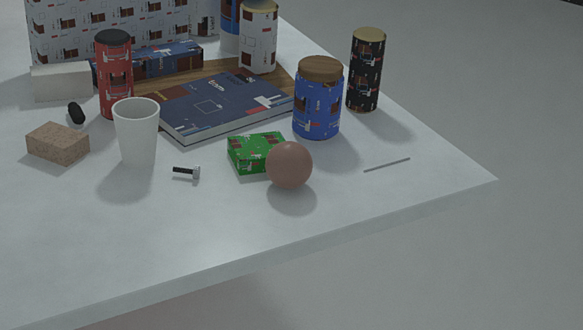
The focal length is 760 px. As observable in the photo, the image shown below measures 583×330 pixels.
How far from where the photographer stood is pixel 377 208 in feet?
3.348

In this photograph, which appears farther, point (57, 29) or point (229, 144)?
point (57, 29)

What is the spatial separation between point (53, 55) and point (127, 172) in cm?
31.9

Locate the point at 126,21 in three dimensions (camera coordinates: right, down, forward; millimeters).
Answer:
(-284, -248, 1307)

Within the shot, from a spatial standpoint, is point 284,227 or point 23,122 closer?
point 284,227

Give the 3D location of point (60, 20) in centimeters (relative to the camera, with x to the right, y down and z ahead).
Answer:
(-37.6, -23.4, 123.1)

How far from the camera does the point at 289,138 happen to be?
1162mm

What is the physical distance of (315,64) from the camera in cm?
112.3

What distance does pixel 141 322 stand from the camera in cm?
203.7

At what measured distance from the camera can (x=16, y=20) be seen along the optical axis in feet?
4.846

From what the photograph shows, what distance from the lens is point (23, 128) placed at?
1139mm

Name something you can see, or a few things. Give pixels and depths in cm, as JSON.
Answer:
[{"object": "ball", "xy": [289, 164], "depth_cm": 100.5}, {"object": "can", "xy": [258, 36], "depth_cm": 129.0}, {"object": "box", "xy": [161, 60], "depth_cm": 129.3}, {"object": "bolt", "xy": [188, 171], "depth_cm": 104.9}]

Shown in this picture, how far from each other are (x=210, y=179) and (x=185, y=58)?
343 mm

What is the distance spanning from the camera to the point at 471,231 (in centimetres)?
247.3

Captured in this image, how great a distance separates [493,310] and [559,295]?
0.228 m

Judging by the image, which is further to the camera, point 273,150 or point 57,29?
point 57,29

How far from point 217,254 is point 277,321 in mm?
1197

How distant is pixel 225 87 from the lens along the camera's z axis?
1.247 m
